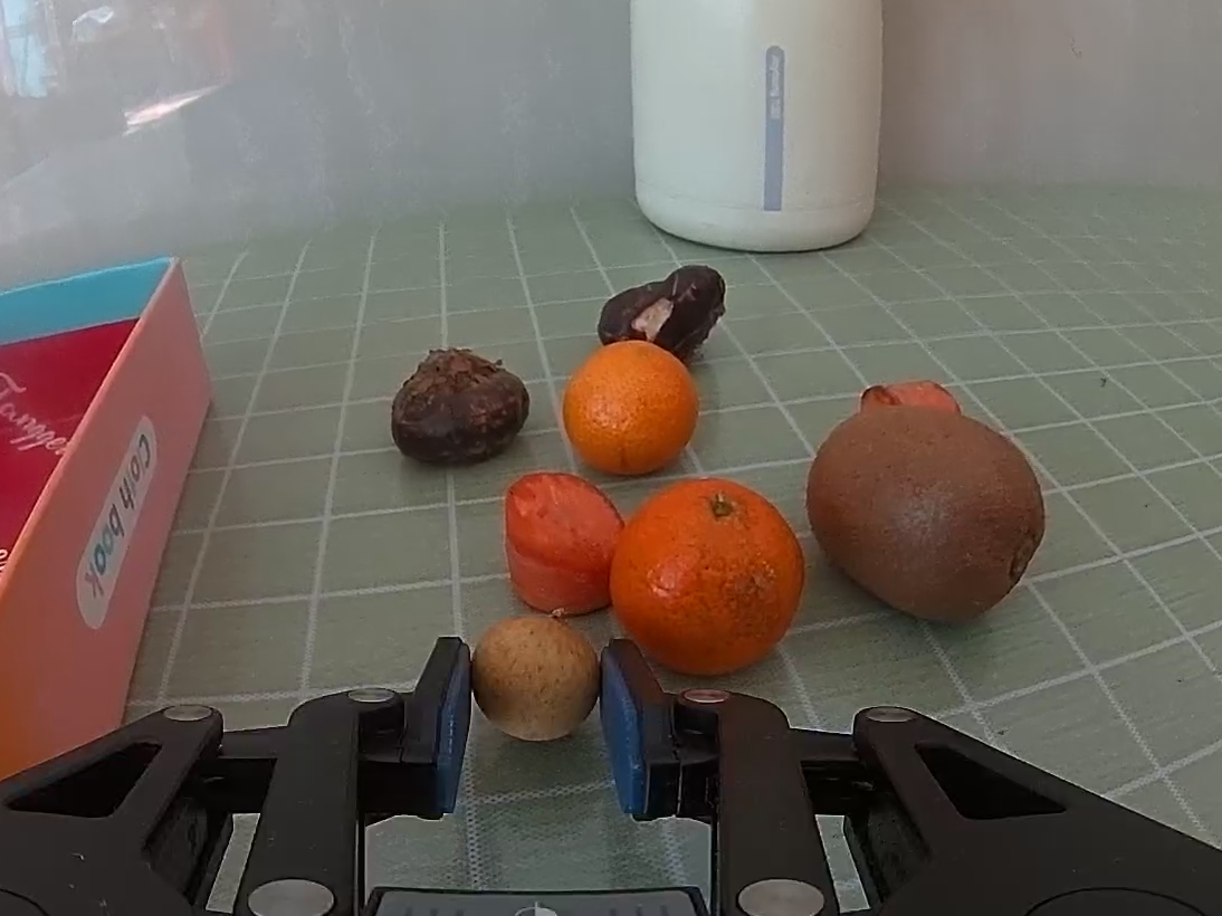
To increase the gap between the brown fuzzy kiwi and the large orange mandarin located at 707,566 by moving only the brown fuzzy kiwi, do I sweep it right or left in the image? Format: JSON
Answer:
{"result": "right"}
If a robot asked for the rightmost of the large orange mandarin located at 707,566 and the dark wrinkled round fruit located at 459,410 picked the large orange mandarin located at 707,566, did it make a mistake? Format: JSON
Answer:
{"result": "no"}
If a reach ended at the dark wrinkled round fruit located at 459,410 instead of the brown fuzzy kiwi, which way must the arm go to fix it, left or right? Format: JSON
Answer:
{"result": "right"}
